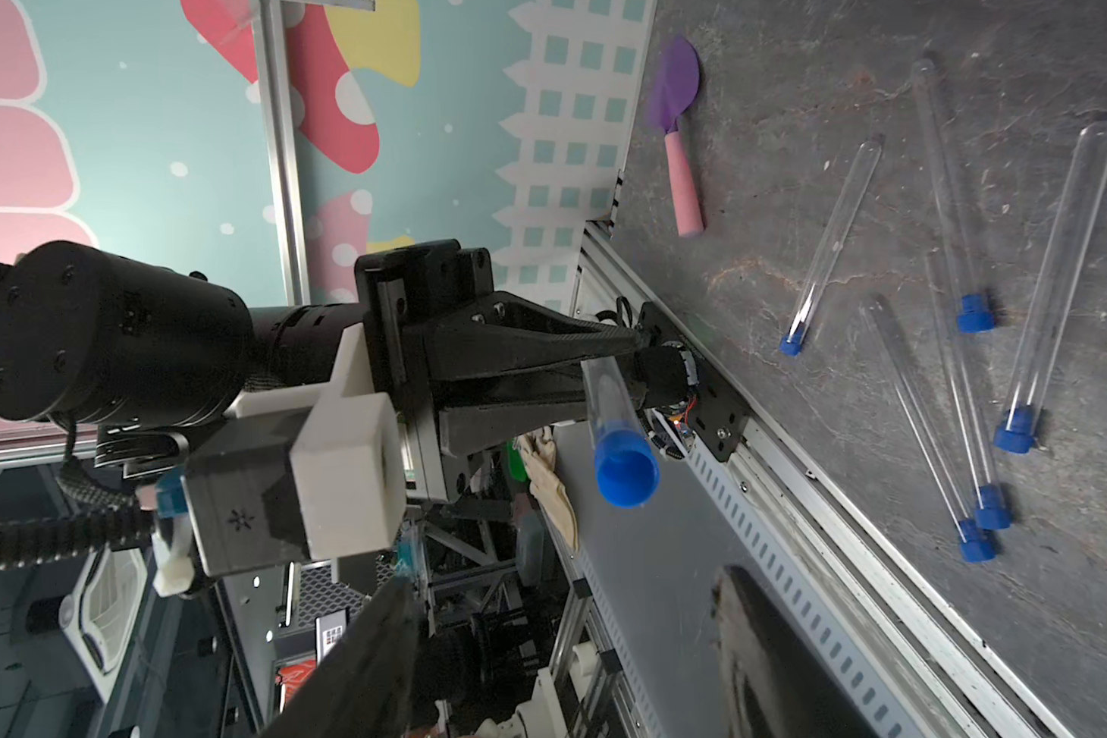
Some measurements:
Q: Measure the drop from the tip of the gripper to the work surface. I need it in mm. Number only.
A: 311
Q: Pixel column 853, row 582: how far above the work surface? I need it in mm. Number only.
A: 0
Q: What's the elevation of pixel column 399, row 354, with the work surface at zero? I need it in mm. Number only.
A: 329
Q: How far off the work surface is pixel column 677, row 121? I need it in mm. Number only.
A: 19
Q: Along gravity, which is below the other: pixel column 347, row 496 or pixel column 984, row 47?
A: pixel column 984, row 47
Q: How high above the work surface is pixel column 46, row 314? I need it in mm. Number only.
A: 439
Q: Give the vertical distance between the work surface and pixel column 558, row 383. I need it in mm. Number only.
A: 268
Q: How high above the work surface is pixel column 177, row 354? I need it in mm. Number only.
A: 405
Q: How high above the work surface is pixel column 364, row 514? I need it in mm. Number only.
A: 345
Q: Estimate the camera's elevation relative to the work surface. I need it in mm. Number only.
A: 345
